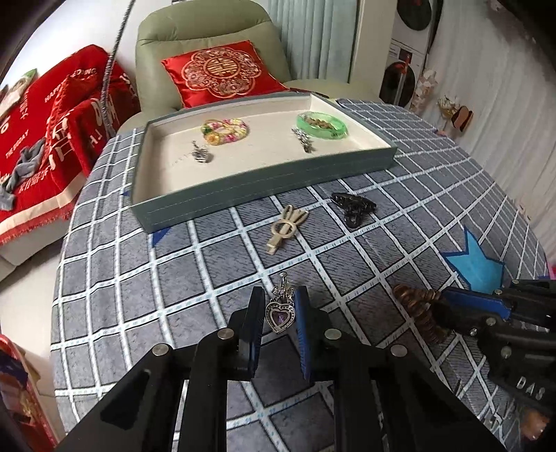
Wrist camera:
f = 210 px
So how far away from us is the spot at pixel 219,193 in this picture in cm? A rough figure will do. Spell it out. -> seventeen centimetres
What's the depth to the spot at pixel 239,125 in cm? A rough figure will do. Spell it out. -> twenty-seven centimetres
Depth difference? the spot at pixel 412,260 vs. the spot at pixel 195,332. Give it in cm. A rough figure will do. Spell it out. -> four centimetres
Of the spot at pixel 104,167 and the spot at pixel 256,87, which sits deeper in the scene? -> the spot at pixel 256,87
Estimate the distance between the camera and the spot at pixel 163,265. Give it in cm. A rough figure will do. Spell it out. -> fifteen centimetres
